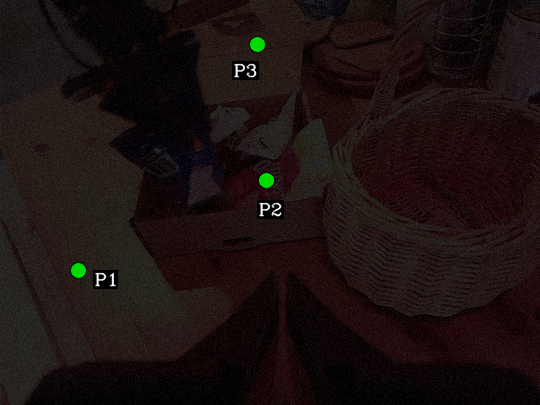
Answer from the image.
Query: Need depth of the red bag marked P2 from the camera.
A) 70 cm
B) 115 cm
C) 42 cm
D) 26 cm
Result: C)
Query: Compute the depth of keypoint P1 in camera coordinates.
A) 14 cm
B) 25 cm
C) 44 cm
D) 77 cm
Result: C)
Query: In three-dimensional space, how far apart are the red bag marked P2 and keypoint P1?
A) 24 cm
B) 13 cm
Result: A)
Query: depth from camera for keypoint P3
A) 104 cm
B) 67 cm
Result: B)
